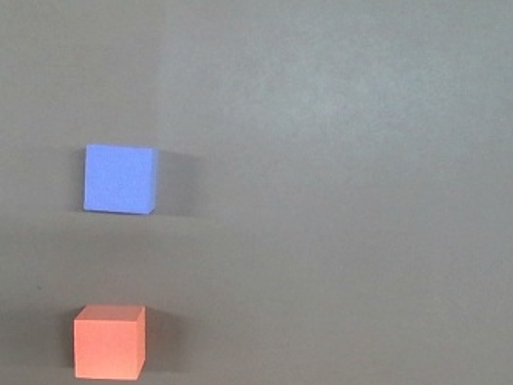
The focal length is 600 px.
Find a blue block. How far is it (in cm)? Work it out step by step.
Position in the image: (122, 173)
Edge pixels: (86, 178), (157, 181)
Size in the image = √((157 - 86)² + (181 - 178)²) = 71 px
Real size ≈ 6.5 cm
Depth = focal length · real size / size in the image = 600 · 6.5 / 71 = 54.9 cm
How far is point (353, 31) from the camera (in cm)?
57.7
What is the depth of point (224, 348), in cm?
64.9
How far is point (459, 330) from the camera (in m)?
0.637
